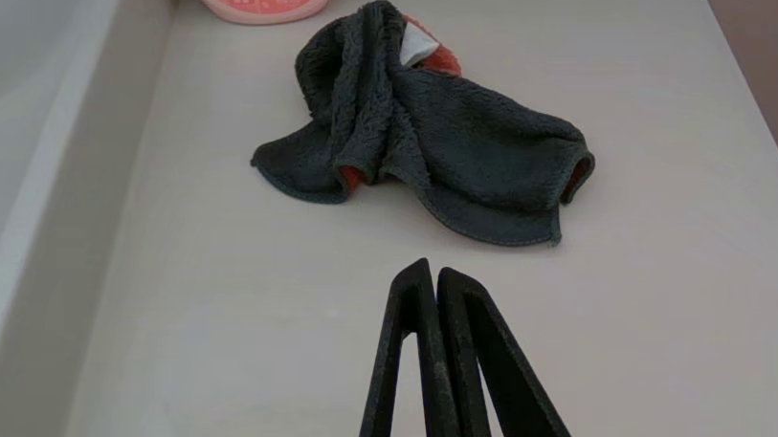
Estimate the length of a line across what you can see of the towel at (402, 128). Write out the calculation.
Actual size ≈ 16.5 cm
Edges: (297, 78), (562, 205)
Size in pixels = √((562 − 297)² + (205 − 78)²) = 294 px
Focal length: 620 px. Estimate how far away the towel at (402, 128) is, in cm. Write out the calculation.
Depth = focal length × actual size / size in pixels = 620 × 16.5 / 294 = 34.8 cm
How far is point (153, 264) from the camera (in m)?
0.32
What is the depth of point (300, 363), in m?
0.29
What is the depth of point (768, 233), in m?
0.32
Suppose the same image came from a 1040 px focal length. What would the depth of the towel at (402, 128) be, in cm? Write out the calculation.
Depth = focal length × actual size / size in pixels = 1040 × 16.5 / 294 = 58.4 cm
